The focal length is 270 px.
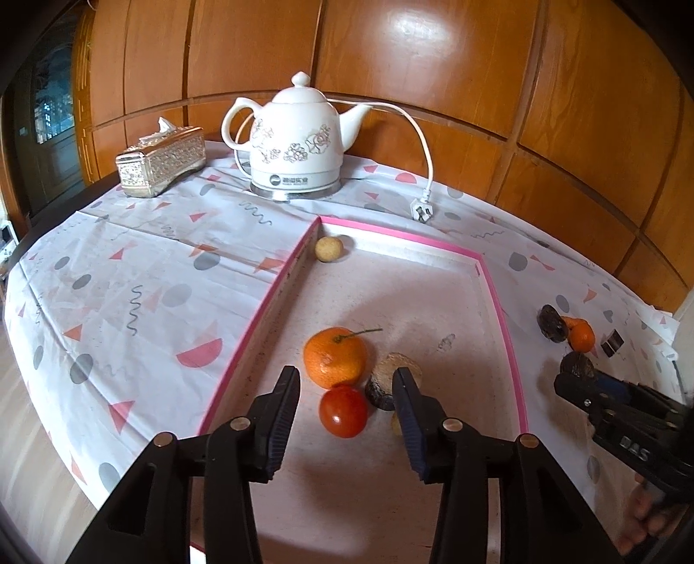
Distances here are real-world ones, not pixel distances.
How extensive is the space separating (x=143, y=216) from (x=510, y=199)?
2.105 ft

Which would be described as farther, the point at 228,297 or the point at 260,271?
the point at 260,271

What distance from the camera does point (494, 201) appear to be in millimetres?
429

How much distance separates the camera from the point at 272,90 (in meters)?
0.409

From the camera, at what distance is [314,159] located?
13.11 inches

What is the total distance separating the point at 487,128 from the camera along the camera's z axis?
13.43 inches

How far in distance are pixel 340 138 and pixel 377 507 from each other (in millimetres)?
424

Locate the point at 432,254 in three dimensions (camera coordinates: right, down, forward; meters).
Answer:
(0.097, -0.053, 0.280)

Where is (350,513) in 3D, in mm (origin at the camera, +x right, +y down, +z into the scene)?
(3, 117, 114)

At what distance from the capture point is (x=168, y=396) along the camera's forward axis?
0.478 feet

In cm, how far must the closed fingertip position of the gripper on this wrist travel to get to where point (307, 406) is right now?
4.8

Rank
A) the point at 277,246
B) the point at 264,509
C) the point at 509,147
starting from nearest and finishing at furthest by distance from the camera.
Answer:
1. the point at 264,509
2. the point at 277,246
3. the point at 509,147

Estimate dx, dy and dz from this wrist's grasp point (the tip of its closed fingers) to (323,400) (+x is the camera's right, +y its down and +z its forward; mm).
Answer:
(-11, 20, 12)

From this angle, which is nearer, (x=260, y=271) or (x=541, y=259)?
(x=260, y=271)

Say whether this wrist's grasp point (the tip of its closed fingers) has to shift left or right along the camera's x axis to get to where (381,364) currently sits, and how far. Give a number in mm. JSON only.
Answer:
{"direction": "right", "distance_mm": 23}

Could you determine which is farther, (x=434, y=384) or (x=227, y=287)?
(x=227, y=287)

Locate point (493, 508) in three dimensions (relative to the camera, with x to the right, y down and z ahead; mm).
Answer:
(94, 130, 111)

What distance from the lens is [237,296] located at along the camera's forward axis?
222 mm

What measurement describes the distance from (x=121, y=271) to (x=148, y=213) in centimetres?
15.4

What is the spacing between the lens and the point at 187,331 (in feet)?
0.619

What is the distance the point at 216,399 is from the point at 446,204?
451 millimetres

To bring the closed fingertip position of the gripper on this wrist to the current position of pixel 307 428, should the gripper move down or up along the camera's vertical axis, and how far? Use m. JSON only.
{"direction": "down", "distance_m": 0.042}

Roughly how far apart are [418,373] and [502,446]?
9.3 centimetres

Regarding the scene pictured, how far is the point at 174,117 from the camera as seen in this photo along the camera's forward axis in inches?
19.11

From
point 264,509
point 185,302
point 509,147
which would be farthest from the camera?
point 509,147

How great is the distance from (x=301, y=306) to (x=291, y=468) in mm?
128

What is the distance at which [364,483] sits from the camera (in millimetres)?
128
